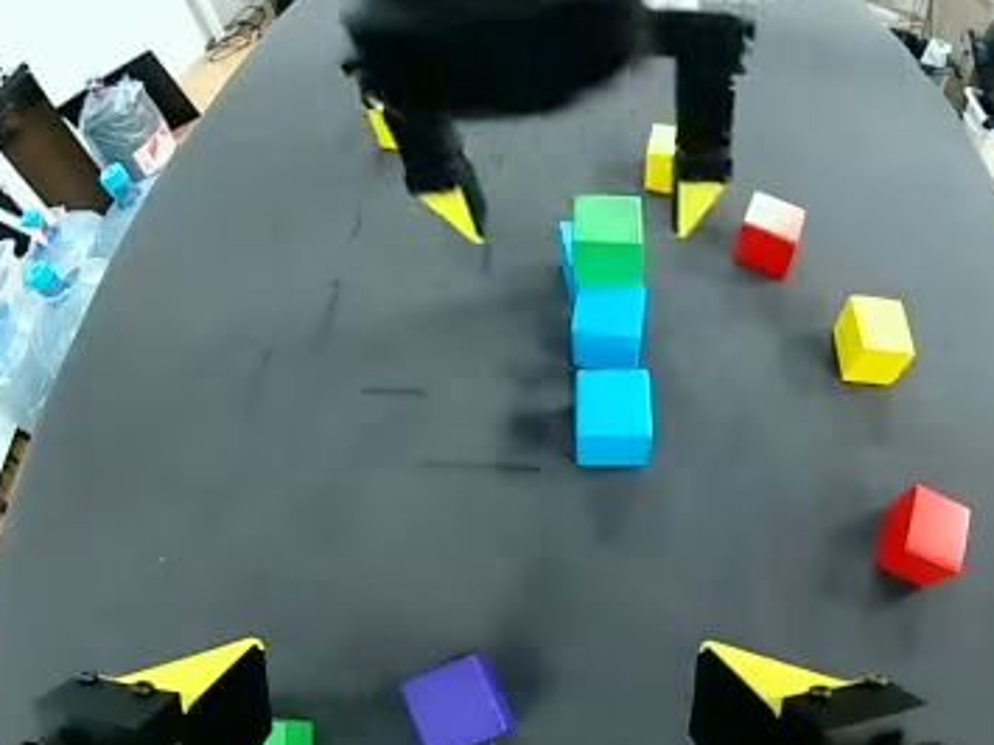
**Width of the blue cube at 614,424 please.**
2.9 cm.

